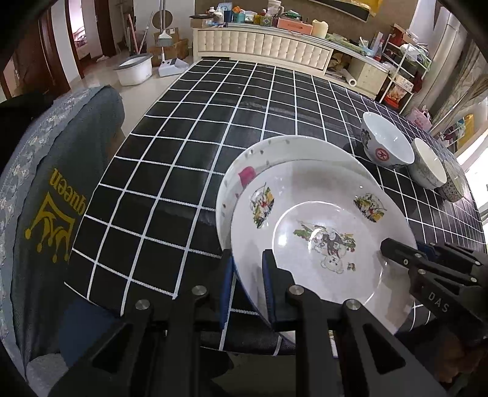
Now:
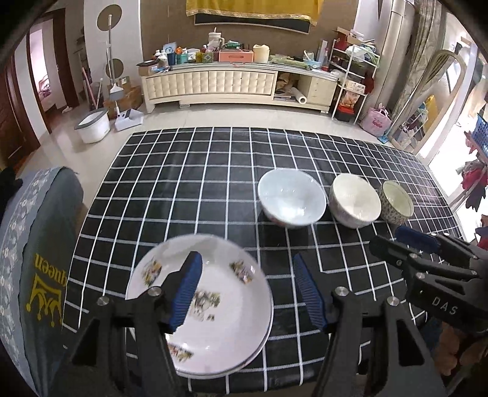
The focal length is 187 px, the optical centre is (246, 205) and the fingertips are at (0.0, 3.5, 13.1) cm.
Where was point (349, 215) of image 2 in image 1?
[429, 171]
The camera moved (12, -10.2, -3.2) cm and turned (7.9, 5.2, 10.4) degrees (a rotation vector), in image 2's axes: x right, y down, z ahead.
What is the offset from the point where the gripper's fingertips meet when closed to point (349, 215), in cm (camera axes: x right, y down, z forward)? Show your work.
Match in image 1: (429, 171)
Lens distortion: too large to triangulate
Depth ≈ 27.1 cm
Right of the camera ≈ 16.6 cm
Down from the camera ≈ 1.6 cm
From the fingertips = (right, down, depth) - fingertips = (16.6, 1.6, 27.1) - (0.0, 3.5, 13.1) = (16.6, -1.9, 14.0) cm
Would the fingertips close on that exact spot? no
